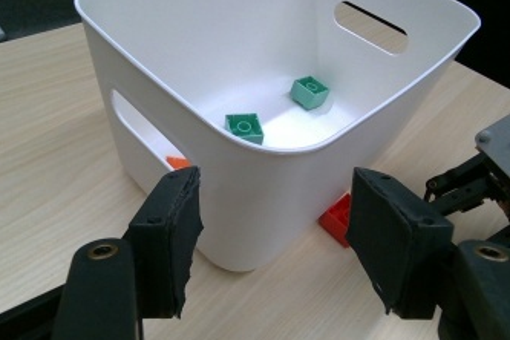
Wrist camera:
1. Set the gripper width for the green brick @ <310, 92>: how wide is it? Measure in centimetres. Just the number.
4.0
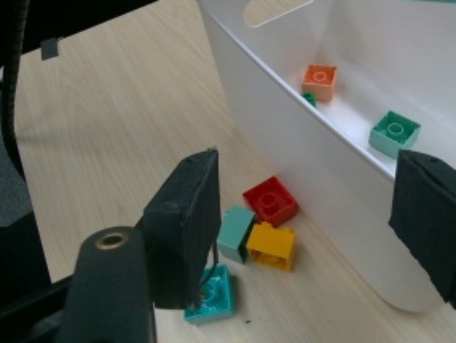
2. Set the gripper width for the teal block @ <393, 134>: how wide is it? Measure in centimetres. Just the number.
3.4
